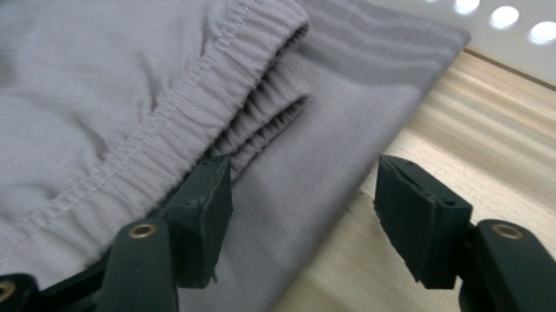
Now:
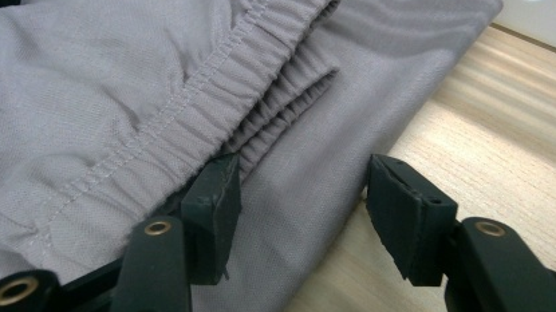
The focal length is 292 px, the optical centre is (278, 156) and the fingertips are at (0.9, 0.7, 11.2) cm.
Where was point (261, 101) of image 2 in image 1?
[229, 128]
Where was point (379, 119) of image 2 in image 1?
[348, 147]
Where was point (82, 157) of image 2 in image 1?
[45, 187]
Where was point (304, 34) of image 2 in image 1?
[271, 62]
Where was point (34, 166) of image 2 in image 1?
out of view
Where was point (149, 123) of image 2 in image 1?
[115, 153]
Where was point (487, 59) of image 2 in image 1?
[459, 85]
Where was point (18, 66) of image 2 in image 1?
out of view
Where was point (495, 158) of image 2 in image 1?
[464, 187]
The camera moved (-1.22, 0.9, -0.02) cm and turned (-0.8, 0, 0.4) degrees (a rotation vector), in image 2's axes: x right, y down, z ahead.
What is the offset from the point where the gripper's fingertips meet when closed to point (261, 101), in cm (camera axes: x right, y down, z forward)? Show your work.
Same point in image 1: (229, 128)
Lens distortion: small
With the camera's turn undone = (229, 128) rotated by (0.8, 0, -0.4) degrees = (229, 124)
Disparity in x = 229 − 261 = -32 px
Pixels from centre = 229 − 278 = -49 px
Depth = (focal length × move right − pixels from centre × move ahead) / disparity = (292 × (-1.22) − (-49) × (-0.02)) / (-32) = (-356.24 − 0.98) / (-32) = -357.22 / (-32) = 11.2 cm
Right of the camera = (x − centre x) × depth / focal length = (261 − 278) × 11.2 / 292 = -0.7 cm
Down from the camera = (y − centre y) × depth / focal length = (101 − 156) × 11.2 / 292 = -2.1 cm
Offset = (right, down, depth) − fingertips = (-0.7, -2.1, 11.2) − (0.9, 0.7, 11.2) = (-1.6, -2.8, 0.0) cm
Between the fingers? no
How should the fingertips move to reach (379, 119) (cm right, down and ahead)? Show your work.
Same point in image 1: (348, 147)
Lens distortion: small
With the camera's turn undone = (348, 147) rotated by (0.8, 0, -0.4) degrees = (348, 142)
Disparity in x = 348 − 379 = -31 px
Pixels from centre = 348 − 278 = 70 px
Depth = (focal length × move right − pixels from centre × move ahead) / disparity = (292 × (-1.22) − 70 × (-0.02)) / (-31) = (-356.24 − (-1.4)) / (-31) = -354.84 / (-31) = 11.4 cm
Right of the camera = (x − centre x) × depth / focal length = (379 − 278) × 11.4 / 292 = 3.9 cm
Down from the camera = (y − centre y) × depth / focal length = (119 − 156) × 11.4 / 292 = -1.4 cm
Offset = (right, down, depth) − fingertips = (3.9, -1.4, 11.4) − (0.9, 0.7, 11.2) = (3.0, -2.1, 0.2) cm
Between the fingers? no
